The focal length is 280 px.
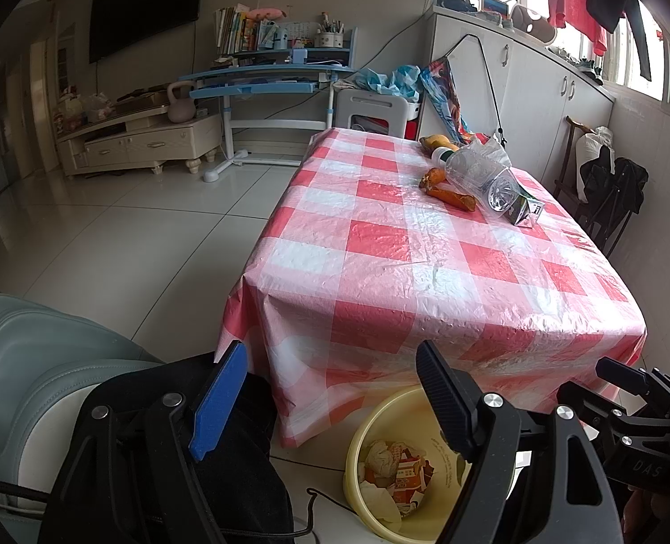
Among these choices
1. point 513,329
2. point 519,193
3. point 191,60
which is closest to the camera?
point 513,329

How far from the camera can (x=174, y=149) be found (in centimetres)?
123.4

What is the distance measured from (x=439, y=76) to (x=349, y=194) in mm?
1126

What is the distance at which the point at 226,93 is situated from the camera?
0.892m

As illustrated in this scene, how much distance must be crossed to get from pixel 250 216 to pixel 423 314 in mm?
987

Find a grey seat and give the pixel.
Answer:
(27,367)

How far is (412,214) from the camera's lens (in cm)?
28.6

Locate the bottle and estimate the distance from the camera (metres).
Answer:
(478, 177), 0.284 metres

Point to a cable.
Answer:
[311, 511]

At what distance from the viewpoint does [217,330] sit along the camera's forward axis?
0.640 metres

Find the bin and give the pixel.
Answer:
(363, 446)

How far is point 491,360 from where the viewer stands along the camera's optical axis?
0.665 feet

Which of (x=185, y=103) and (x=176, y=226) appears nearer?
(x=176, y=226)

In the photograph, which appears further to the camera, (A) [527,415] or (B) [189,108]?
(B) [189,108]

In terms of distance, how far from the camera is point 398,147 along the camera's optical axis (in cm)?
48.5

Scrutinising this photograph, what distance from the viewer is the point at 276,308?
0.195m

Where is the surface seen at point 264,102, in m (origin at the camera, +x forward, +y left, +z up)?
(1.340, 0.401, 0.982)

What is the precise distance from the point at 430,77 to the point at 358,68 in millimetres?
432

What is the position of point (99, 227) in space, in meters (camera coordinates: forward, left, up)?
(0.941, 1.121, 0.212)

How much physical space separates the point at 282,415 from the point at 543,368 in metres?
0.286

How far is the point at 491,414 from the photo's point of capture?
63mm
